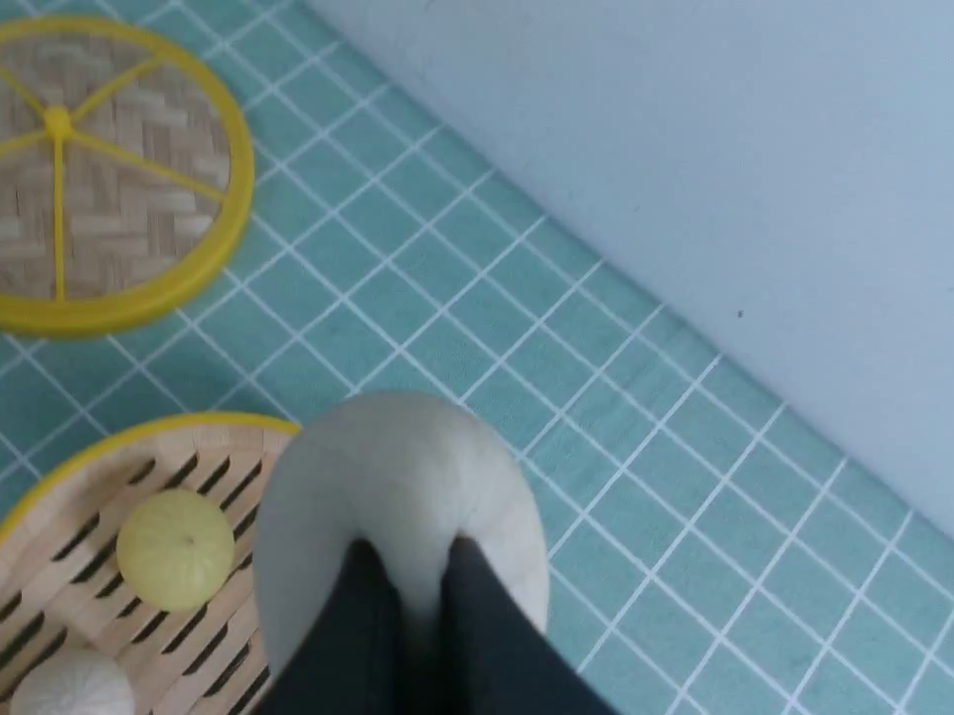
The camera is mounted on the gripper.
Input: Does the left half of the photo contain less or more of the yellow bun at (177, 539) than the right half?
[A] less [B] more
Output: B
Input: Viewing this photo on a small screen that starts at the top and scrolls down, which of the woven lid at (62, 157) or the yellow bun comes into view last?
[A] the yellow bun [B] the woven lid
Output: A
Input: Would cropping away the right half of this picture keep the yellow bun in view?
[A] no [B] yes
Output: B
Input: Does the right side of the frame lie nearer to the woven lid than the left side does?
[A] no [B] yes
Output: A
